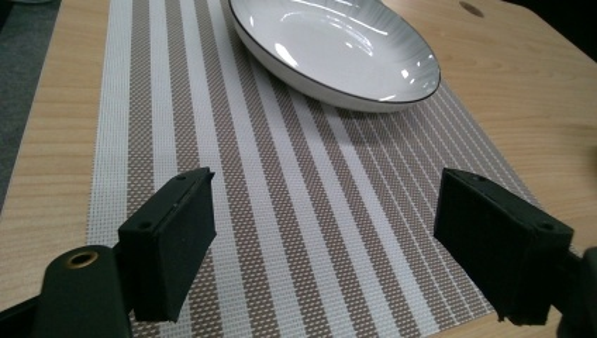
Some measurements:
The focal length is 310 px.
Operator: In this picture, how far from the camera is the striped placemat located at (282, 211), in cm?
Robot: 17
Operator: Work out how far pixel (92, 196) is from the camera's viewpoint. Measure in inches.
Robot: 5
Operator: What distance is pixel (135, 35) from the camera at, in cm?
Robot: 21
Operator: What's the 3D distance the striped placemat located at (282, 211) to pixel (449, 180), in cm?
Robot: 9
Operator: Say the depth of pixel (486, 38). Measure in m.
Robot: 0.44
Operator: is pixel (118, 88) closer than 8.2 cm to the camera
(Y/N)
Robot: N
